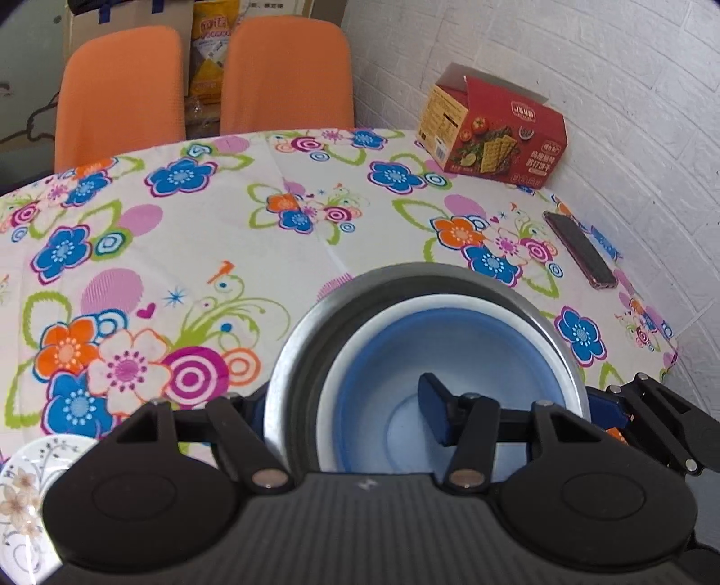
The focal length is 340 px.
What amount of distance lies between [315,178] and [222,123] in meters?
0.541

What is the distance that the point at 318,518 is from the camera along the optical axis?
4.9cm

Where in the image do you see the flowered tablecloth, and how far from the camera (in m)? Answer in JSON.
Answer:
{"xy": [180, 225], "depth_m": 0.285}

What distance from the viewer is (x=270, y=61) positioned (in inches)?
26.47

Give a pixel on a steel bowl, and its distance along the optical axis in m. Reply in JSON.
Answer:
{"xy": [292, 360], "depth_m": 0.117}

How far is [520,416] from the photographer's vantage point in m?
0.093

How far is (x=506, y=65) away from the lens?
0.540m

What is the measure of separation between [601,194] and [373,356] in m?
0.565

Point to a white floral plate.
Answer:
(22, 495)

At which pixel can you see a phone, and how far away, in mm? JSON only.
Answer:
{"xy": [580, 247], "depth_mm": 442}

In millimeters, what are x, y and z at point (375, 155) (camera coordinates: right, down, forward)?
(5, -211, 461)

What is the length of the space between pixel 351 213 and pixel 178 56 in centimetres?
66.2

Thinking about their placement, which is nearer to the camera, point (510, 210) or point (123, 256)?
point (123, 256)

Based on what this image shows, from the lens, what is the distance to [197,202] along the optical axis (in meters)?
0.311

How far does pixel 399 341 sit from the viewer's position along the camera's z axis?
0.139m

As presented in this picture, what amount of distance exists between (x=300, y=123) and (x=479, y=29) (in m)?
0.530

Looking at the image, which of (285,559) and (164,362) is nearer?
(285,559)

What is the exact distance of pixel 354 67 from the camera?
101.3 centimetres

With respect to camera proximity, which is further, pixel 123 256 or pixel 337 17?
pixel 337 17

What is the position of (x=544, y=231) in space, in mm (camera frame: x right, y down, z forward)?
(260, -102, 453)

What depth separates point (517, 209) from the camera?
0.474 meters

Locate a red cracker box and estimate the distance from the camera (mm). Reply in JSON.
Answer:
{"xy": [495, 139], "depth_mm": 445}
